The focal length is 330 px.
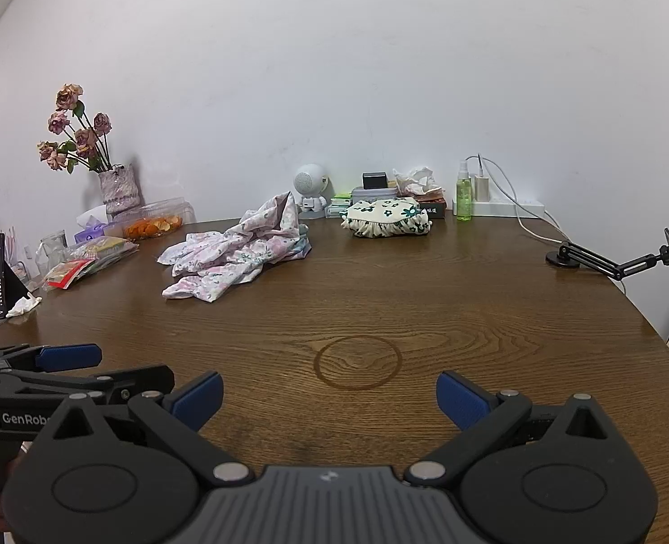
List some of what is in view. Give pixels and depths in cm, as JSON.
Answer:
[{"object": "crumpled pink floral garment", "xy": [241, 252], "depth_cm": 51.0}, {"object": "green bottle", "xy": [464, 196], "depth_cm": 67.0}]

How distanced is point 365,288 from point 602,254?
72.2cm

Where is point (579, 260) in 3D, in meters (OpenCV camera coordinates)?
(0.373, -0.023, 0.413)

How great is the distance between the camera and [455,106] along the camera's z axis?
673 millimetres

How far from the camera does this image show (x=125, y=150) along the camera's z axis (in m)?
0.957

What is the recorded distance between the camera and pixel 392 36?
63.8cm

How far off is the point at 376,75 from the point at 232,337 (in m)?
0.670

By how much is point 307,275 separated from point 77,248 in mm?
685

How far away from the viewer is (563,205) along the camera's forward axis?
0.679m

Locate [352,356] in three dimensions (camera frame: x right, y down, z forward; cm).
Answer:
(1.6, 7.6, 29.7)

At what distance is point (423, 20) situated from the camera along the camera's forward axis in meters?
0.601

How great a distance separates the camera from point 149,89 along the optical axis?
33.02 inches

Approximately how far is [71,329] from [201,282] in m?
0.234

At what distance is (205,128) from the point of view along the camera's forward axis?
85.7 centimetres

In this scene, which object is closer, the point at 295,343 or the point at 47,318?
the point at 295,343

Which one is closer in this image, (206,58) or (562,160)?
(562,160)

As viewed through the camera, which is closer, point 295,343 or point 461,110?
point 295,343

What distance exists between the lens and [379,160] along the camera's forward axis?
78.0cm
